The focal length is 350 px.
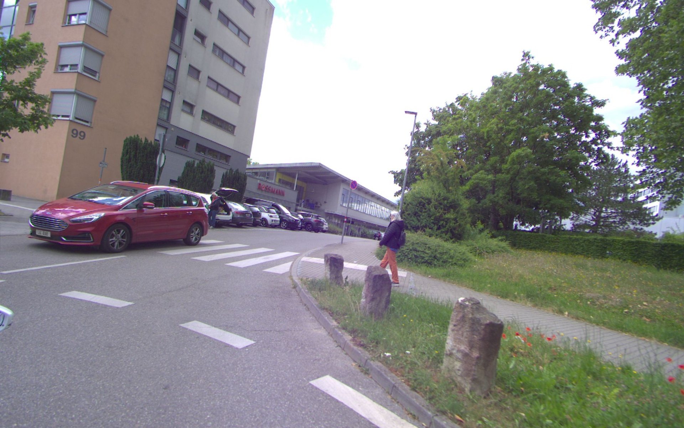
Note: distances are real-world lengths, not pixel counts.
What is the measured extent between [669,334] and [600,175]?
1554 inches

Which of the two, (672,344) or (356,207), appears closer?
(672,344)

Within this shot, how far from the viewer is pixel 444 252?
492 inches

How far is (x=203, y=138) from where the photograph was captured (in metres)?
29.6

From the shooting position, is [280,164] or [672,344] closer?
[672,344]

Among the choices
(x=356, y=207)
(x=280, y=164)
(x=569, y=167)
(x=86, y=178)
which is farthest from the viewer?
(x=356, y=207)

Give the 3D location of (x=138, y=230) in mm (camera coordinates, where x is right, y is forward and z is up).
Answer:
(-5053, 8651, -174)

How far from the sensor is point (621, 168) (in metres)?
38.0

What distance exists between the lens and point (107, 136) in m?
22.3

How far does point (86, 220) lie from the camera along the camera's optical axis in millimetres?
7537

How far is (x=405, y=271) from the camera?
428 inches

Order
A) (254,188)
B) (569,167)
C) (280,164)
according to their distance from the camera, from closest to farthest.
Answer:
(569,167) < (254,188) < (280,164)

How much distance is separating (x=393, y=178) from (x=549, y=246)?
62.1 feet

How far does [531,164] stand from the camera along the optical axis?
76.8 ft

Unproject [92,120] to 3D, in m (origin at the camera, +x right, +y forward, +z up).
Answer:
(-15.30, 21.44, 6.07)

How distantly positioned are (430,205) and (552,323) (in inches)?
370

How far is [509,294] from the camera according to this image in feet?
28.7

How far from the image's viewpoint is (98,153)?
72.1 feet

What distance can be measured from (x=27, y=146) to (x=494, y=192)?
33382 mm

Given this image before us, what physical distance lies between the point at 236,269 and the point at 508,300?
648cm

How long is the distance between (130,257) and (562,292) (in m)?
10.5

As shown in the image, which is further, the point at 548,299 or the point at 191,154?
the point at 191,154

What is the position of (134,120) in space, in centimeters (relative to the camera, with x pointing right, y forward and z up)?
(-1415, 2377, 672)
